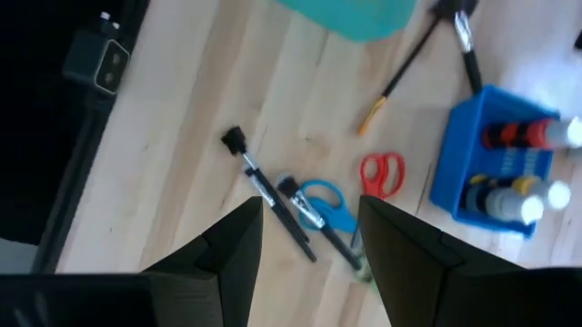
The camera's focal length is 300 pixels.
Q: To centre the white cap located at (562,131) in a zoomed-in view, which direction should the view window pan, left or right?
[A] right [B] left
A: A
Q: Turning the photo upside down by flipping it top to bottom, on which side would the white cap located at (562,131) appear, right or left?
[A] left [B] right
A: B
